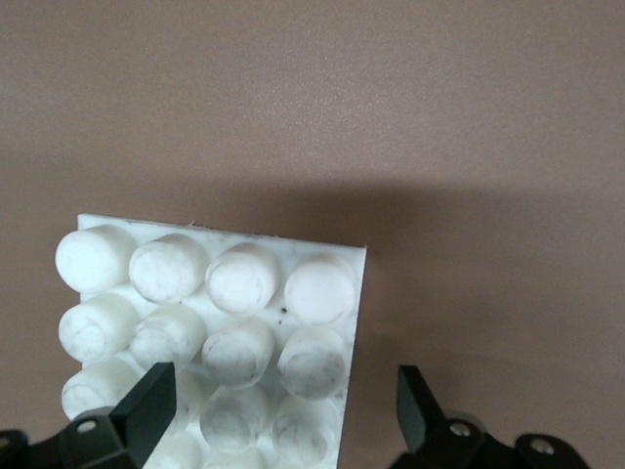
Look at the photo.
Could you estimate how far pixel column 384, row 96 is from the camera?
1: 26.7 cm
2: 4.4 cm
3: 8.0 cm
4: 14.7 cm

4

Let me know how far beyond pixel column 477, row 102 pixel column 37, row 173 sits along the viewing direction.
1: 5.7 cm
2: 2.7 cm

2

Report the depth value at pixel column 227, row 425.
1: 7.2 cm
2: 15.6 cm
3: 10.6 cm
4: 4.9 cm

2

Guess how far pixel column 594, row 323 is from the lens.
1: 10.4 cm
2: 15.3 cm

2

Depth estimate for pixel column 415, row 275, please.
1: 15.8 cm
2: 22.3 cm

1

